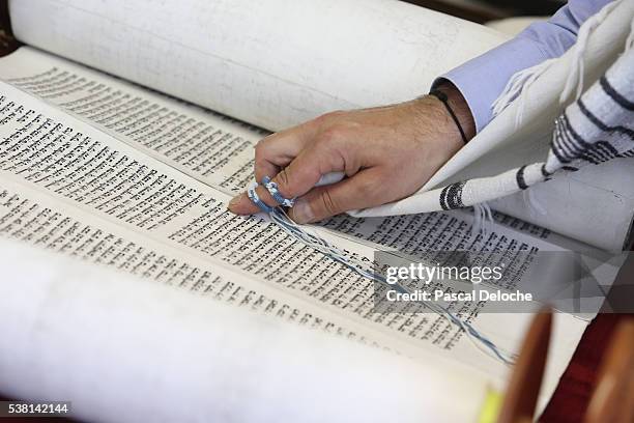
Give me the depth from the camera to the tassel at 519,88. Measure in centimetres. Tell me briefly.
The tassel at 519,88 is at a depth of 91.8 centimetres.
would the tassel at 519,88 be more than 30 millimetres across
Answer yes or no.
No.
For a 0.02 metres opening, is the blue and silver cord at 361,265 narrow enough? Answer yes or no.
Yes.
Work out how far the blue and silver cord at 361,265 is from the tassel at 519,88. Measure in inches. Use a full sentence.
The blue and silver cord at 361,265 and the tassel at 519,88 are 6.8 inches apart.
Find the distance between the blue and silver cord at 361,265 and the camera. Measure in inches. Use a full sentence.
The blue and silver cord at 361,265 lies at roughly 35.8 inches from the camera.
